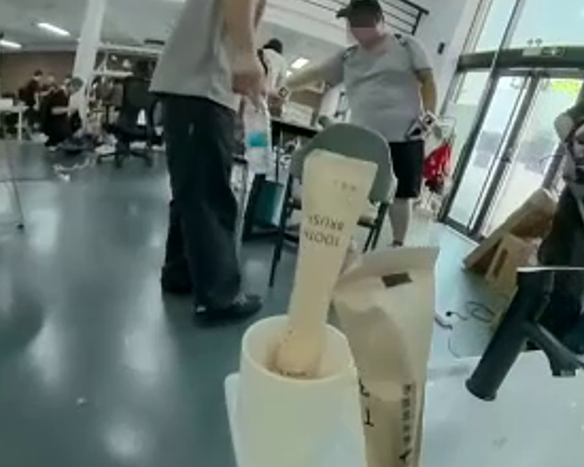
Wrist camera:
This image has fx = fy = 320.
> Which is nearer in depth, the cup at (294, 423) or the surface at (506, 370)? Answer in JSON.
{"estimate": "cup at (294, 423)"}
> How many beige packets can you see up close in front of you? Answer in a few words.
Two packets.
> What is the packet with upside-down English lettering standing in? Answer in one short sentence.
It is standing in a white cup.
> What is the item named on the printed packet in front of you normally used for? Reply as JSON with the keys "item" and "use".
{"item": "toothbrush", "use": "cleaning teeth"}
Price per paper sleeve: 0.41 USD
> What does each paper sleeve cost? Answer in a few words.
0.41 USD
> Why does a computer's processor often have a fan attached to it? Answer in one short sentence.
The fan carries heat away so the processor doesn't overheat.
